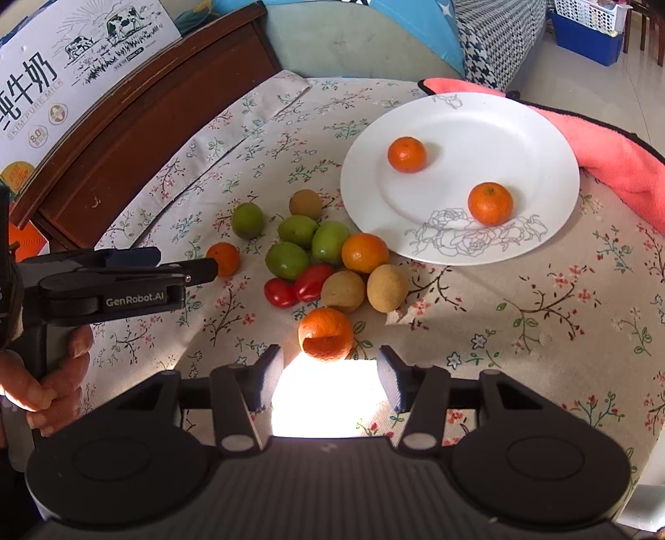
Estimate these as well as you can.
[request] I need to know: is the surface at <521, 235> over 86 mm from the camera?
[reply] Yes
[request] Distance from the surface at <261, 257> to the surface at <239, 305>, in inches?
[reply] About 2 in
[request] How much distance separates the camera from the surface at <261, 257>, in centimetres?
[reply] About 26 cm
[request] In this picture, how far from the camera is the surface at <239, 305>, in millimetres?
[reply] About 244 mm
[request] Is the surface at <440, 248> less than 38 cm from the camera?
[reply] Yes
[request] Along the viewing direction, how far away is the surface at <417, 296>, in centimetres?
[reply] About 20 cm
